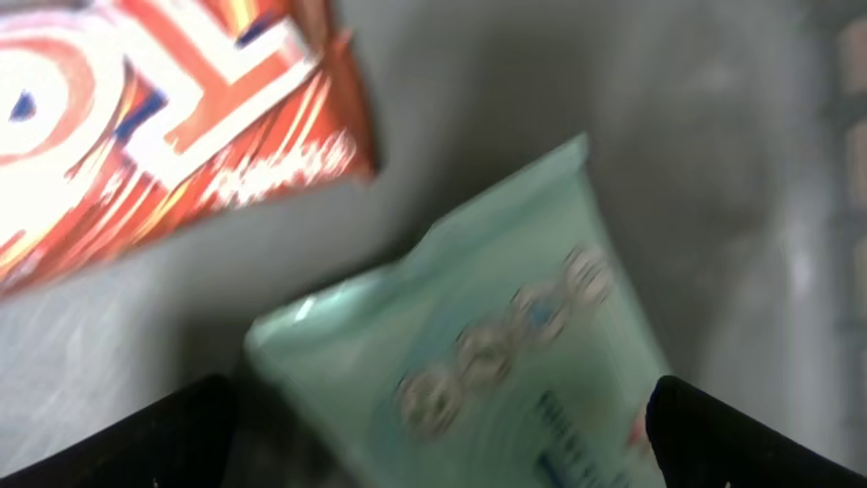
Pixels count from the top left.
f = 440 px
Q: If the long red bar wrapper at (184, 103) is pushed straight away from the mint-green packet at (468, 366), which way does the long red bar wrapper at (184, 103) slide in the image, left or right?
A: Left
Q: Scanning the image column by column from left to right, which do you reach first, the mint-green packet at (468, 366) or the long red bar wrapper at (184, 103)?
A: The long red bar wrapper
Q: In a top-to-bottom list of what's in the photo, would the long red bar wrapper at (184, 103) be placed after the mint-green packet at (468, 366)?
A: No
